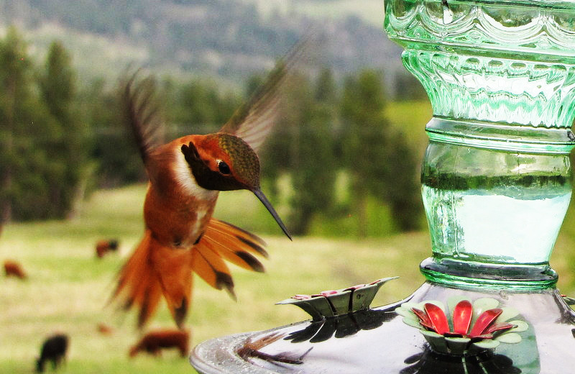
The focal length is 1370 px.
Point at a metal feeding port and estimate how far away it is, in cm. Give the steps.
Position in the image: (338, 300)
Edge pixels: (277, 303), (397, 277)
Apparent span = sqrt((397 - 277)^2 + (303 - 277)^2) = 123 px
Physical span ≈ 3.3 cm
Depth = focal length * physical span / apparent span = 1370 * 3.3 / 123 = 36.8 cm
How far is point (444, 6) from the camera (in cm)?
34.1
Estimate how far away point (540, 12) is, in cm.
33.4
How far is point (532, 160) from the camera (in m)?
0.344
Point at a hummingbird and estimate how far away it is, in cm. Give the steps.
Position in the image: (196, 198)
Edge pixels: (140, 327), (302, 42)
Apparent span = sqrt((302 - 140)^2 + (327 - 42)^2) = 328 px
Physical span ≈ 10.4 cm
Depth = focal length * physical span / apparent span = 1370 * 10.4 / 328 = 43.4 cm
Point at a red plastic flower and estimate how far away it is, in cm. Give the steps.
Position in the image: (463, 324)
Edge pixels: (395, 311), (526, 329)
Apparent span = sqrt((526 - 395)^2 + (329 - 311)^2) = 132 px
Physical span ≈ 3.2 cm
Depth = focal length * physical span / apparent span = 1370 * 3.2 / 132 = 33.2 cm
